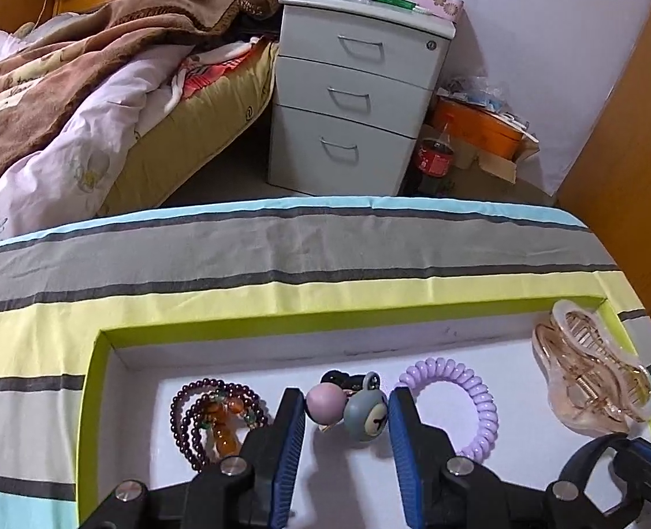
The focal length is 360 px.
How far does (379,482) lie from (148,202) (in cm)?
59.5

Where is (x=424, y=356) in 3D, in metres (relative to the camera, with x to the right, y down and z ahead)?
(0.048, 0.044, 0.163)

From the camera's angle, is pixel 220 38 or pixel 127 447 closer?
pixel 127 447

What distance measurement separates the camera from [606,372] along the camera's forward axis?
0.436ft

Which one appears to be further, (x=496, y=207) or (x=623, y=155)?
(x=623, y=155)

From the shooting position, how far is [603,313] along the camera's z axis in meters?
0.174

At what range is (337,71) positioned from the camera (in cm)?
76.2

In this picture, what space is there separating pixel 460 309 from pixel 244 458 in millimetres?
117

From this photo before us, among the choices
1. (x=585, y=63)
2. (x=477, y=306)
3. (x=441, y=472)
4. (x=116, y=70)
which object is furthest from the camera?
(x=585, y=63)

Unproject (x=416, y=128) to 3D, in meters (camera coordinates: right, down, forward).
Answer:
(0.217, -0.340, 0.813)

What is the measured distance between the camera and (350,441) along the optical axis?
0.132 metres

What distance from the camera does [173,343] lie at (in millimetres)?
130

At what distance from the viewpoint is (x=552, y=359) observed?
0.506 ft

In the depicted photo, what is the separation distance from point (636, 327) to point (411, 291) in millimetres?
212

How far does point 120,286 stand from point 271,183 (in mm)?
922

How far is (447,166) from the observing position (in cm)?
95.3

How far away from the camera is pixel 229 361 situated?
143 millimetres

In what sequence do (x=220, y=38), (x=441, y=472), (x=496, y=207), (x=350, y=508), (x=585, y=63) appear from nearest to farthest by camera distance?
(x=441, y=472)
(x=350, y=508)
(x=496, y=207)
(x=220, y=38)
(x=585, y=63)

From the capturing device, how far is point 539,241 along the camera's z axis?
0.252 metres

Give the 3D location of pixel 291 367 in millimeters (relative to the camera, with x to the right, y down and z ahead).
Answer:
(-15, 45, 150)

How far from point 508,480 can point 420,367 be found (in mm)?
71

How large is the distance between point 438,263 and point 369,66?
696mm

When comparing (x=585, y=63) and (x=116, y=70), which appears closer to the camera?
(x=116, y=70)
